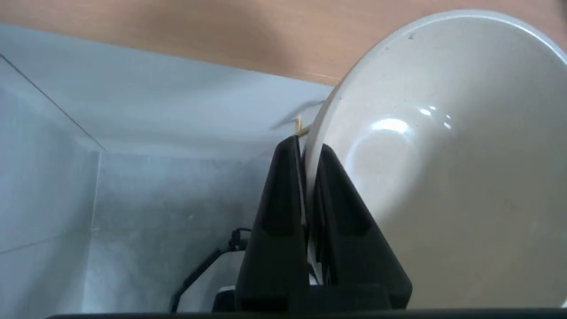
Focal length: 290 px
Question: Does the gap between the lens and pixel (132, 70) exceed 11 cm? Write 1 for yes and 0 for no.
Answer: 1

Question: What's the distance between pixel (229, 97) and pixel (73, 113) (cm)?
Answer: About 28.0 cm.

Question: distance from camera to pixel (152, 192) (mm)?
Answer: About 919 mm.

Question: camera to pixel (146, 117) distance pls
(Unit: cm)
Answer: About 46.1 cm.

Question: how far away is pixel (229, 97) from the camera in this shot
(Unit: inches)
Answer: About 14.2 in.

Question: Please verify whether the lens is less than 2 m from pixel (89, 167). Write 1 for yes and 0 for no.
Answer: 1

